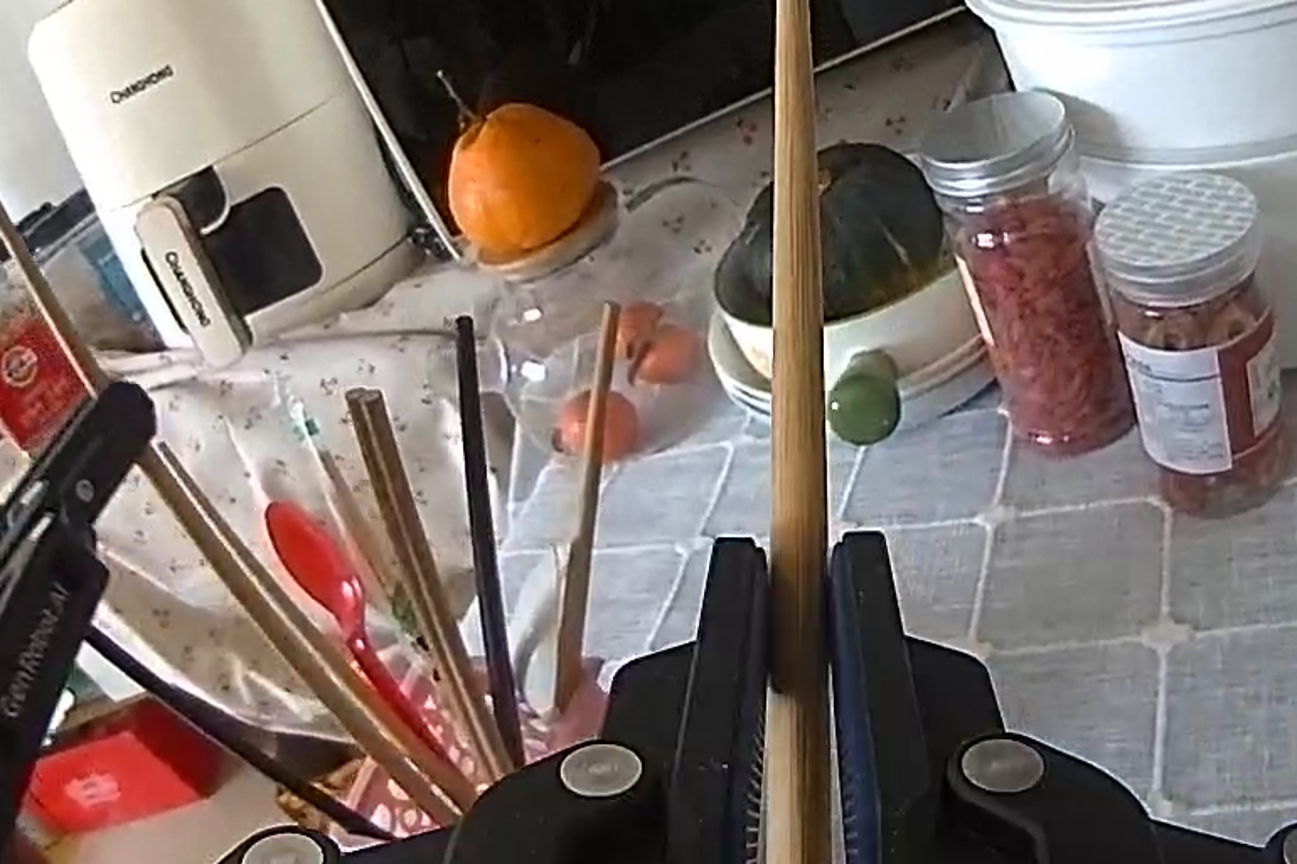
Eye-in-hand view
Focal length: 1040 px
Stretching a string straight from the camera to each, which of the white cooker at (1287,26) or the wooden chopstick at (800,770) needs more string?
the white cooker

Which direction, left or right in the image, do you nudge the white cooker at (1287,26) to move it nearer the wooden chopstick at (800,770)?
left

Would pushing the white cooker at (1287,26) toward the wooden chopstick at (800,770) send it rightward in this image?
no

Which of the white cooker at (1287,26) or the wooden chopstick at (800,770) survives longer if the picture is cropped downward from its top?
the wooden chopstick

Scanning this photo from bottom to top, which of the pumpkin at (521,177) or the wooden chopstick at (800,770) do you reach last?
the pumpkin

